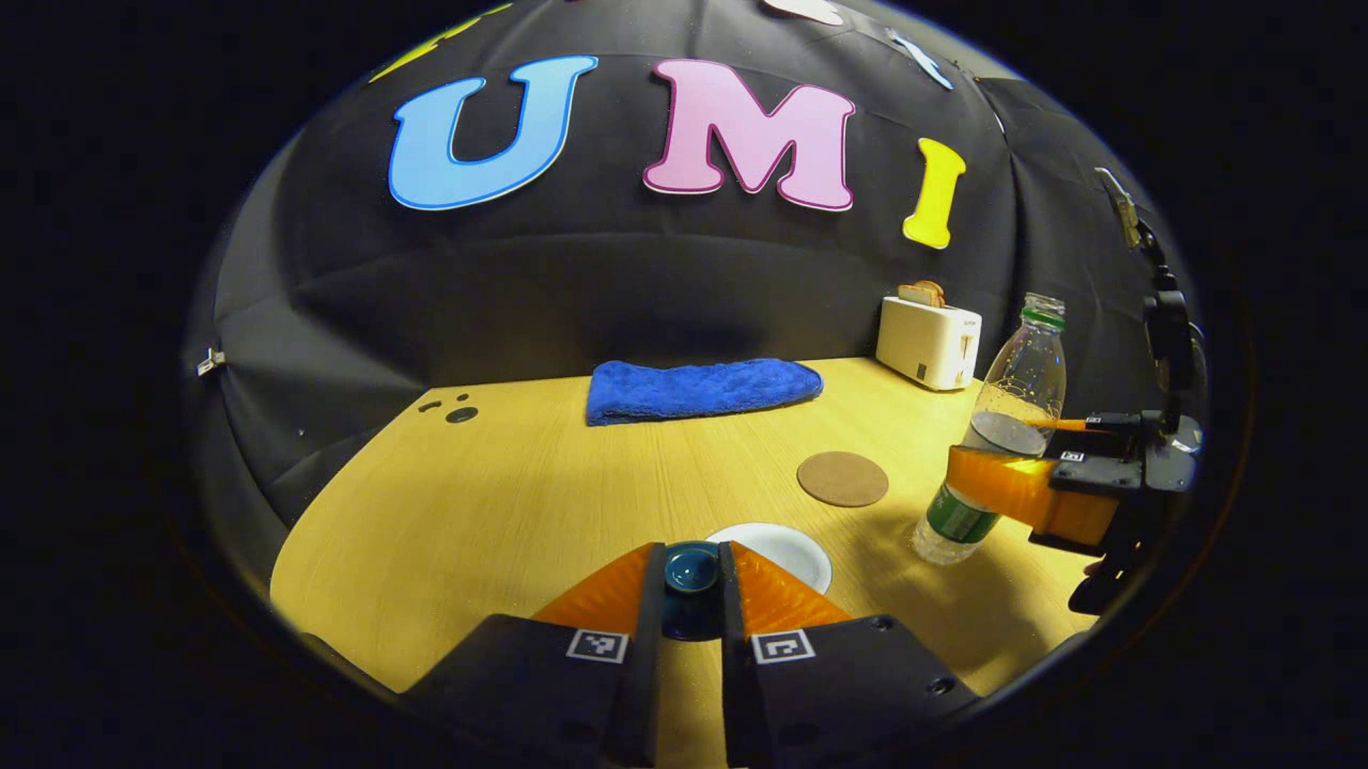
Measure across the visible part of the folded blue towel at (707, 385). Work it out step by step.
Physical size ≈ 35.8 cm
Edges: (588, 394), (821, 378)
Size in pixels = √((821 - 588)² + (394 - 378)²) = 234 px
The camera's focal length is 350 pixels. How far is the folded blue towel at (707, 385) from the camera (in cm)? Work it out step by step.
Depth = focal length × physical size / size in pixels = 350 × 35.8 / 234 = 53.5 cm
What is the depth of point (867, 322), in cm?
66.4
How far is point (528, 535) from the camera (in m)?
0.24
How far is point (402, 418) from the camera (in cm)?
43.7
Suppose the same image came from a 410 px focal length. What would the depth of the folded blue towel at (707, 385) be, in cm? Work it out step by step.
Depth = focal length × physical size / size in pixels = 410 × 35.8 / 234 = 62.7 cm
